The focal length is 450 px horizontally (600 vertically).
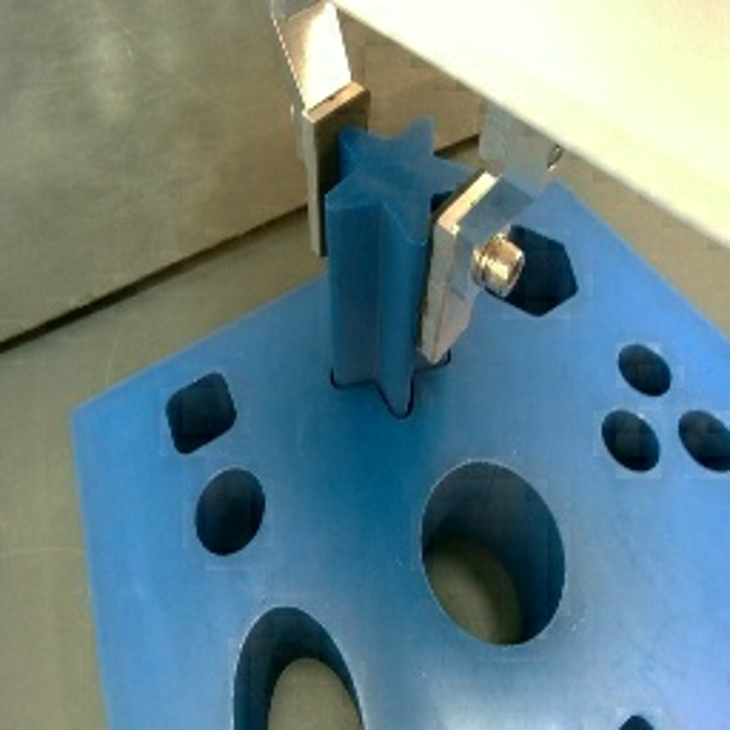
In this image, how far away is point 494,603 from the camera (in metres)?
0.17

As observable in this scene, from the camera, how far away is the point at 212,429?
0.18m

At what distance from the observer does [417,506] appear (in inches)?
5.60

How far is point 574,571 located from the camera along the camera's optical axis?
13.0 centimetres

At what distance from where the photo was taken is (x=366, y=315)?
0.14 meters

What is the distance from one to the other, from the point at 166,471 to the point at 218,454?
0.02 meters

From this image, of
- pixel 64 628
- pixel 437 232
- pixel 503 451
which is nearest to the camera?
pixel 437 232

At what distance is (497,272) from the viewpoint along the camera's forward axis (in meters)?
0.11

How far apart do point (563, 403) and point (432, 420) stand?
0.155 feet

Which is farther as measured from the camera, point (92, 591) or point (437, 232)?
point (92, 591)

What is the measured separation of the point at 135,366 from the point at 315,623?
16.2 centimetres

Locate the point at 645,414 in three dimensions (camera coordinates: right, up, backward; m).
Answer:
(0.101, -0.012, -0.154)

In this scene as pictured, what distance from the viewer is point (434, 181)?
4.80 inches

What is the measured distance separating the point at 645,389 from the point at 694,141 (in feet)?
0.44

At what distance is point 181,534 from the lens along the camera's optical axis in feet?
0.46

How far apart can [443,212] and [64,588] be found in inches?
7.41

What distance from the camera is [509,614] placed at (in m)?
0.17

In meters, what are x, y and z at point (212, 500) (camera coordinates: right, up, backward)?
(-0.049, -0.034, -0.153)

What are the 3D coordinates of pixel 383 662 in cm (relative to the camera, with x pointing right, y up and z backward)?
(0.7, -6.0, -12.1)

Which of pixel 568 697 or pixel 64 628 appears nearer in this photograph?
pixel 568 697

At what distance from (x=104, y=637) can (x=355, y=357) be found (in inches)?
3.84

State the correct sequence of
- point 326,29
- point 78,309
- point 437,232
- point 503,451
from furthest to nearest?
point 78,309 → point 503,451 → point 326,29 → point 437,232

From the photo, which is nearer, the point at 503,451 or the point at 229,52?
the point at 503,451
